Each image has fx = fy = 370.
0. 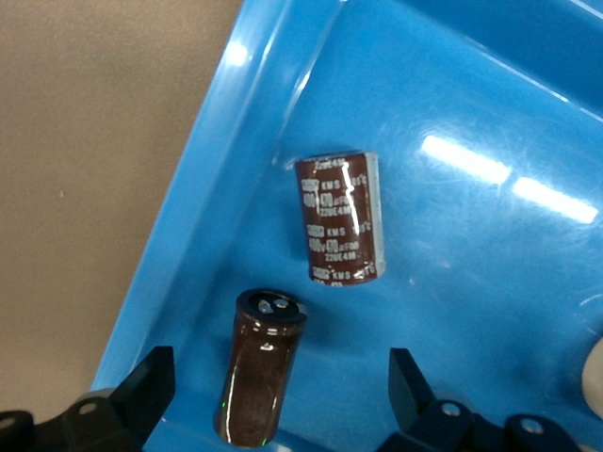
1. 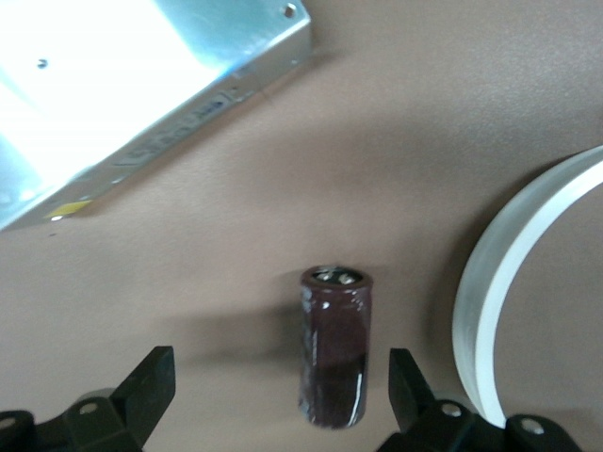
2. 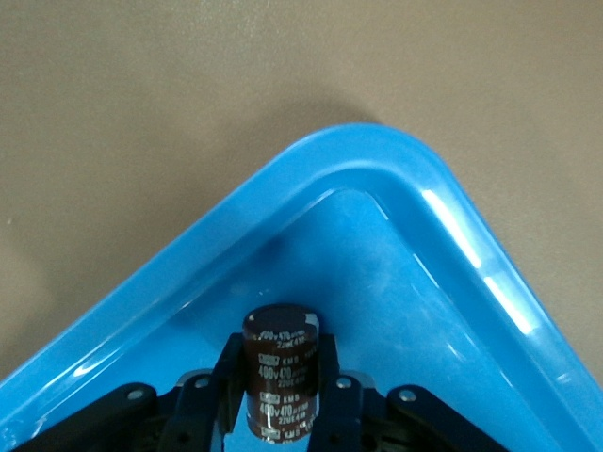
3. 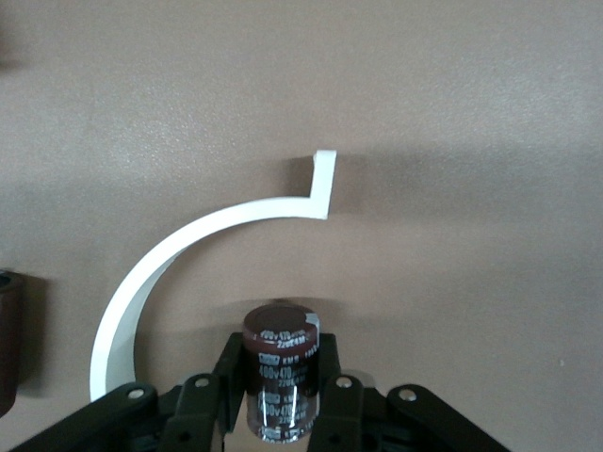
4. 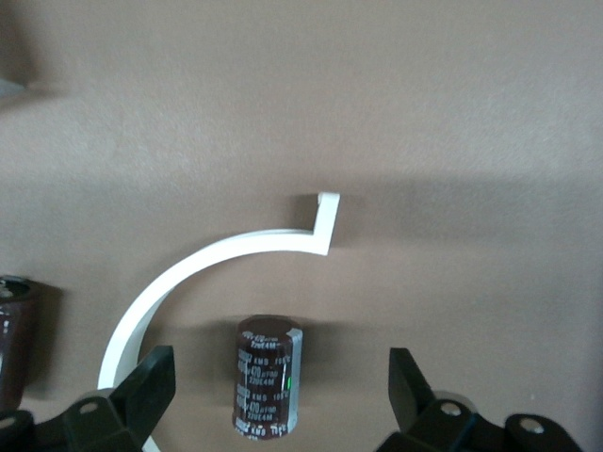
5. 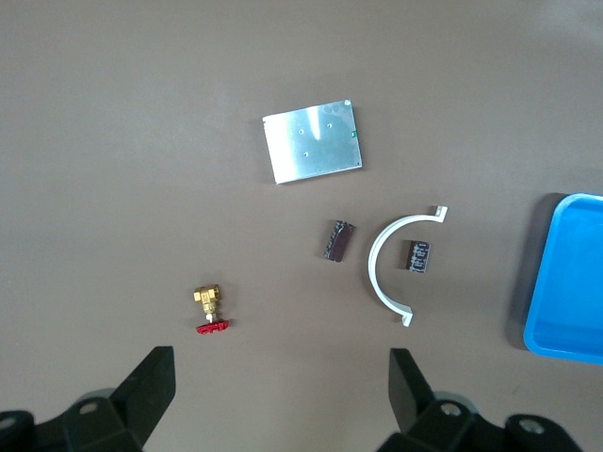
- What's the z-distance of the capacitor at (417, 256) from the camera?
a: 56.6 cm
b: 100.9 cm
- a
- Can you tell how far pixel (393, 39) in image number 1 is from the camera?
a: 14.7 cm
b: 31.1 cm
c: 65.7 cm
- a
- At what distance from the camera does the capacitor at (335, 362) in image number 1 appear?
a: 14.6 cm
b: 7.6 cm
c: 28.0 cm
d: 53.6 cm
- a
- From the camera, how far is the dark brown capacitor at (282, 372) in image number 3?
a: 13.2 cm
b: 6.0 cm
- a
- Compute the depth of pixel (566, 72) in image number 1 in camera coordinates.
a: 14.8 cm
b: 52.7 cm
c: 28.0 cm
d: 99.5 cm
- a
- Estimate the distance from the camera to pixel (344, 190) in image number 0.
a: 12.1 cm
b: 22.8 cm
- a
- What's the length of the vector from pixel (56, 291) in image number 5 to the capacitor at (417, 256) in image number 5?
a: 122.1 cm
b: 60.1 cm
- b
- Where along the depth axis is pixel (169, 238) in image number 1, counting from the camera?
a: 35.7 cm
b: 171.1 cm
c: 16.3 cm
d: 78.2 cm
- c
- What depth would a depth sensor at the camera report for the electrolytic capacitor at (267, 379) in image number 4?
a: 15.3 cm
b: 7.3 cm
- a
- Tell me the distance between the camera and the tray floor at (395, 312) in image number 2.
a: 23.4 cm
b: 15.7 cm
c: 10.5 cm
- b
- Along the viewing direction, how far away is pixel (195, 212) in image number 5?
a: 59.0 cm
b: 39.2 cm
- a
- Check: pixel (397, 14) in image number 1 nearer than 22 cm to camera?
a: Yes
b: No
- a
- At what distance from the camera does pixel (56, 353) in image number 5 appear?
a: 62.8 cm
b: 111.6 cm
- a
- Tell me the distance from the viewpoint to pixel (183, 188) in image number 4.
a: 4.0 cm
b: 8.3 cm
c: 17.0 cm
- c
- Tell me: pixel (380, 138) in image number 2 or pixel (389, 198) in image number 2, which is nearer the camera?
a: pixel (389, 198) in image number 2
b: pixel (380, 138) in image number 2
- b
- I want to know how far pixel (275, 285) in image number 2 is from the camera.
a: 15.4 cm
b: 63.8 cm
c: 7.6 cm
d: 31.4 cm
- a
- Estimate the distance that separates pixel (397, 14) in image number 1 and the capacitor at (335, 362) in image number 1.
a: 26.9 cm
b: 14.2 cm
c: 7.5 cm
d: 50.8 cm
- b
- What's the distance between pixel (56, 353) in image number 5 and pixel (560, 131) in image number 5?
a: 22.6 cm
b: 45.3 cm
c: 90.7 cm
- c
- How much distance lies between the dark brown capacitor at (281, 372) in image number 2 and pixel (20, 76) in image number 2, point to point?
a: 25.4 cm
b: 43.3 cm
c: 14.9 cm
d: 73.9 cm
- c
